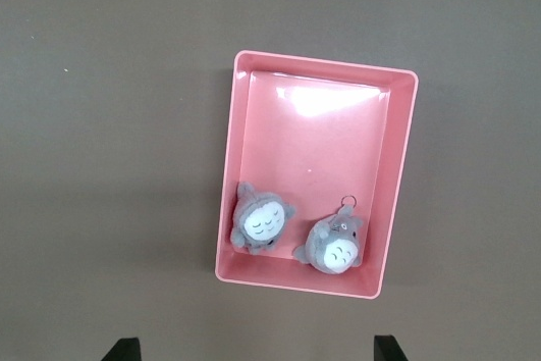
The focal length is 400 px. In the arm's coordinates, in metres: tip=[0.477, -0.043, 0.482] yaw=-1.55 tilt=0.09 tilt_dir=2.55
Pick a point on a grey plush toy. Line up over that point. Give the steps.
Grey plush toy: pixel (262, 213)
Where the gripper would land: (288, 180)
Gap right in the image: about -0.038 m
Gap up in the image: about -0.039 m
Image right, in the arm's axes = (cos(yaw), sin(yaw)) = (cos(-1.55), sin(-1.55)) = (0.021, -1.000)
Image up, in the arm's axes = (-sin(yaw), cos(yaw)) = (1.000, 0.021)
Move = gap right * image right + gap up * image up = -0.038 * (0.021, -1.000) + (-0.039) * (1.000, 0.021) = (-0.040, 0.037) m
Goal = tip + move = (0.477, -0.043) + (-0.040, 0.037) = (0.437, -0.006) m
Distance to move = sqrt((-0.040)^2 + 0.037^2) = 0.054 m
Lined up to begin with (within 0.02 m)? 0.054 >= 0.02, so no
